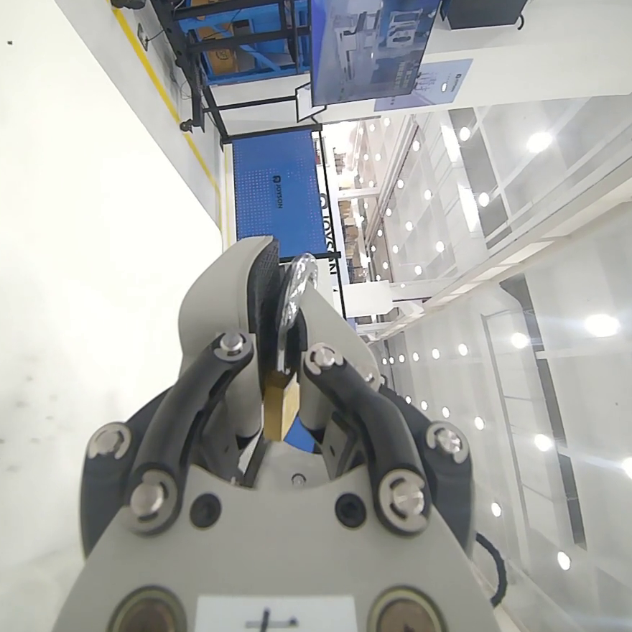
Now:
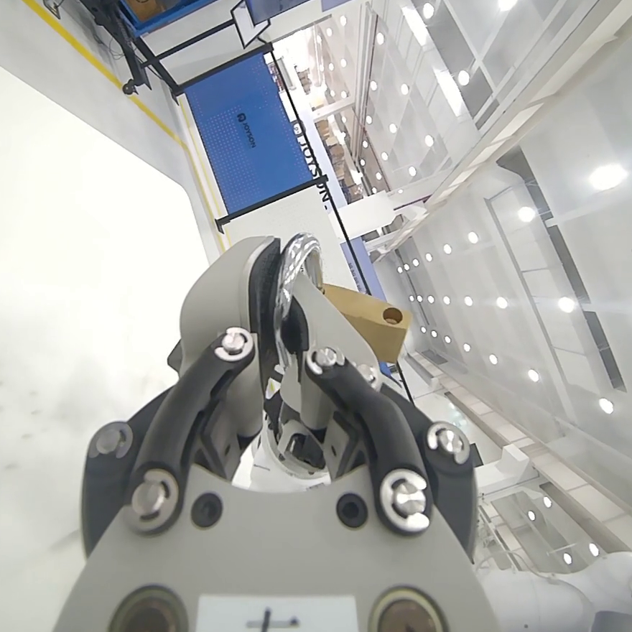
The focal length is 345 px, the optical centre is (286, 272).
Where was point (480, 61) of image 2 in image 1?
[502, 189]
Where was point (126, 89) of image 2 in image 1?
[182, 126]
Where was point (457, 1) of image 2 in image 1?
[492, 132]
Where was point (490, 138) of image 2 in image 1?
[498, 260]
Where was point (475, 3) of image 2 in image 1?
[508, 139]
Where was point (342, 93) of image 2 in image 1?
[370, 182]
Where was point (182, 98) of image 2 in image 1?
[228, 147]
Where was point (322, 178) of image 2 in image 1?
[336, 253]
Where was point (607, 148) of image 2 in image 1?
[607, 298]
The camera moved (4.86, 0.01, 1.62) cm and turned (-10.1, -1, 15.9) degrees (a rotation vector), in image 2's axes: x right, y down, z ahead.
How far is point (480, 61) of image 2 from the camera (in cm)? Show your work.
Match in image 1: (502, 189)
Lens distortion: too large to triangulate
Estimated depth ≈ 549.9 cm
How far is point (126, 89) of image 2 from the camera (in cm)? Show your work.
Match in image 1: (182, 126)
Lens distortion: small
Without the rotation = (182, 126) rotated by (10.1, 1, -15.9) degrees = (132, 88)
Shift in x = 132 - 126 = 6 px, too small to triangulate
Estimated depth ≈ 226.7 cm
